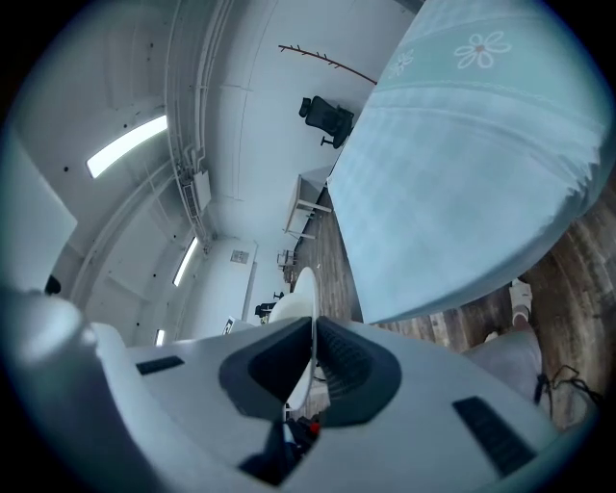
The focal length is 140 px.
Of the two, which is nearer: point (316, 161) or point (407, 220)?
point (407, 220)

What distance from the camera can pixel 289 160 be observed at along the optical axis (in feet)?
9.164

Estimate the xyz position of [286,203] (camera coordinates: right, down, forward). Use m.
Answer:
(-0.684, -1.119, 3.692)

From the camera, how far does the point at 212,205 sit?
3.728m

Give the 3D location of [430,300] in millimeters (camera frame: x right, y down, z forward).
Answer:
(196, 91, 193)

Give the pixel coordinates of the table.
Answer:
(462, 165)

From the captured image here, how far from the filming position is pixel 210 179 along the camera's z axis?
3.086 metres

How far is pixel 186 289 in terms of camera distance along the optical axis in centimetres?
318.5

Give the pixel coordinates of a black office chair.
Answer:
(327, 118)

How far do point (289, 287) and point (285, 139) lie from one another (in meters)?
4.005

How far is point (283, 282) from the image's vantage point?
4.542 m

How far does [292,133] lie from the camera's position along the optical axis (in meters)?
2.357

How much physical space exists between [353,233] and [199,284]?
190.45 inches

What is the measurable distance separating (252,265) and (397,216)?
188.08 inches

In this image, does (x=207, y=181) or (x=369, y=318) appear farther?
(x=207, y=181)

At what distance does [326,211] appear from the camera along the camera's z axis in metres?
3.059

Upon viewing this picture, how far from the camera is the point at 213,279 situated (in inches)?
151.18

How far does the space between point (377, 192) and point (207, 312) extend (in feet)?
15.514

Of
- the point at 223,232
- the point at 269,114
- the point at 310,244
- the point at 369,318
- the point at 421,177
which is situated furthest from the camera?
the point at 223,232
